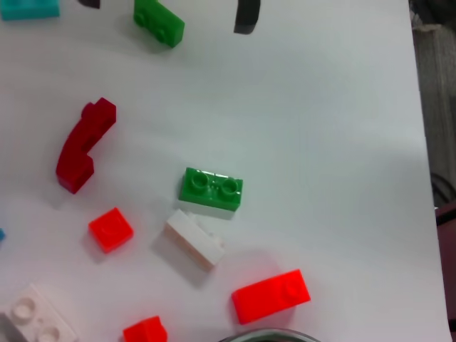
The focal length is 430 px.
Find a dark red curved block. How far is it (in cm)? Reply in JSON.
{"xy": [84, 145], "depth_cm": 21.5}
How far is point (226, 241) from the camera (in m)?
0.225
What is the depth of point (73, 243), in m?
0.207
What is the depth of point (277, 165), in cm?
25.1
